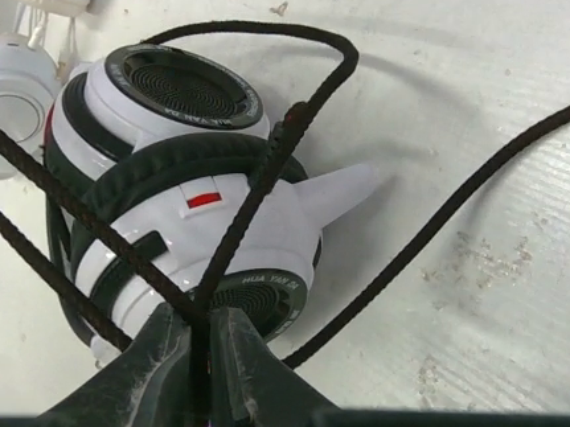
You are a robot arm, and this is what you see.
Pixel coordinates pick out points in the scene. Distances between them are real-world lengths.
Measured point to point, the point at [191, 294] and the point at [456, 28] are 136 millimetres apart.
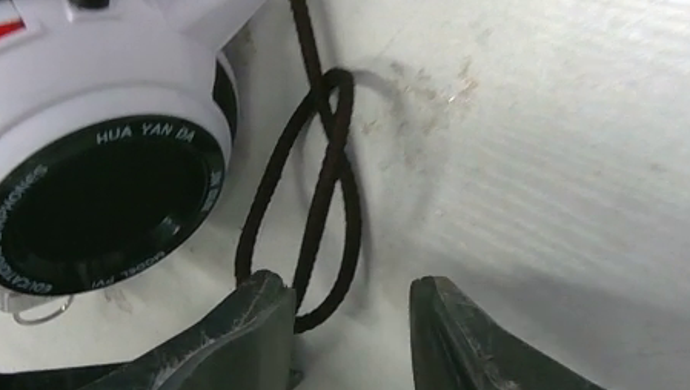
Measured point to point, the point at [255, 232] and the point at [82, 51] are 83 millimetres apart.
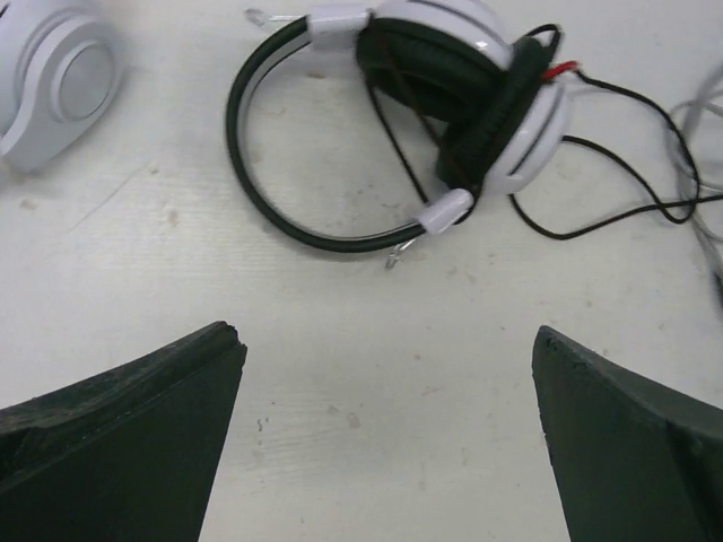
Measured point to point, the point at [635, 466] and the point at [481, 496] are 318 millimetres apart.
